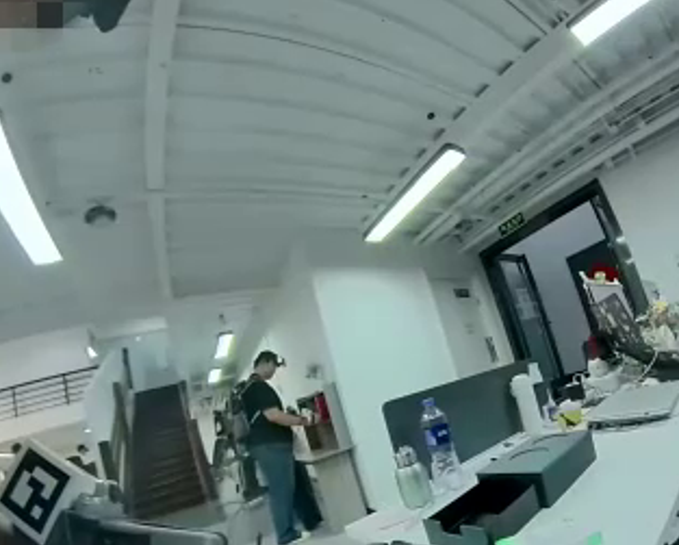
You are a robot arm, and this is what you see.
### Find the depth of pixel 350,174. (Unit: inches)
112.4

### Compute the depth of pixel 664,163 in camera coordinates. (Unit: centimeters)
239.2

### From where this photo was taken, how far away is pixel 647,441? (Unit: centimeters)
44.4

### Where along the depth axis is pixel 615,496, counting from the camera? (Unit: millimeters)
310

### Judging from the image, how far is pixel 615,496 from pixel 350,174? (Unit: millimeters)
2810

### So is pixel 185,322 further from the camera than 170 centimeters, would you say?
yep

